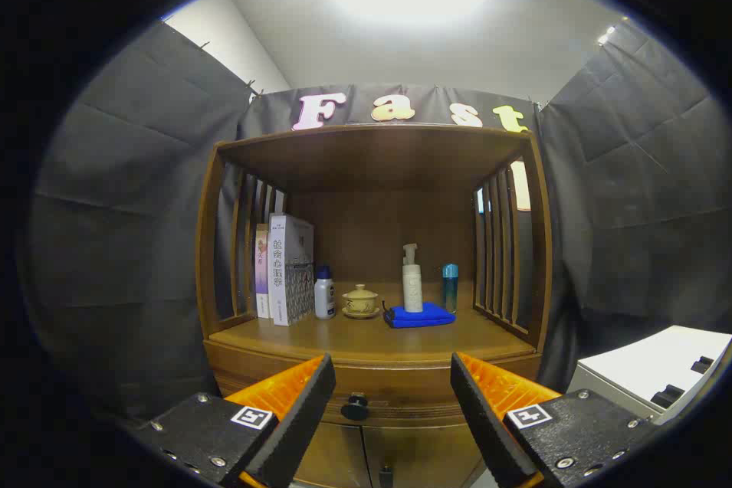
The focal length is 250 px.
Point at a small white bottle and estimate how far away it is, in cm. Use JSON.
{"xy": [324, 293], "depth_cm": 52.1}
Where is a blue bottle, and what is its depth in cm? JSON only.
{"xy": [449, 286], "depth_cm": 55.8}
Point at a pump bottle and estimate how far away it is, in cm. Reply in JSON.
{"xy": [412, 280], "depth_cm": 56.7}
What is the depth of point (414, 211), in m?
0.67
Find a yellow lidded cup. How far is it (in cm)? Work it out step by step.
Pixel: (360, 301)
Opposite edges: (342, 301), (381, 301)
Size in the image = 381 - 342 = 39 px
Physical size ~ 8.8 cm
Depth = focal length * physical size / size in the image = 250 * 8.8 / 39 = 56.4 cm
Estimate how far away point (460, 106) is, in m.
1.13
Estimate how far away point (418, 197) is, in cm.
66.7
